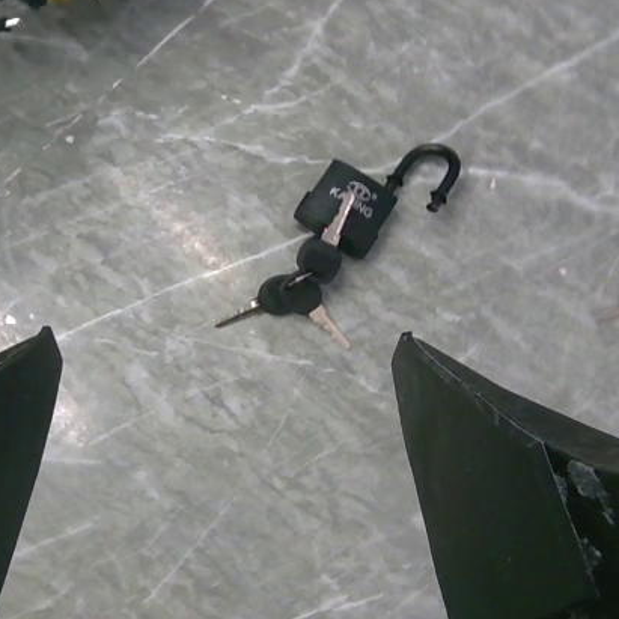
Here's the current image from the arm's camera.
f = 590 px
what's the side-to-side gap from the fingers to the black metal padlock located at [375, 199]
Use a full sentence.
The lateral shift required before the jaws line up with the black metal padlock located at [375, 199] is 92 millimetres right.

Relative to where the hand is now, is the key located at [304, 297] left or right? Use a full sentence.
For alignment with the key located at [304, 297], the direction of travel is right.

What forward advance puts the fingertips level with the black metal padlock located at [375, 199]? Use a full sentence.
To be level with the black metal padlock located at [375, 199], the gripper must still advance 216 millimetres.

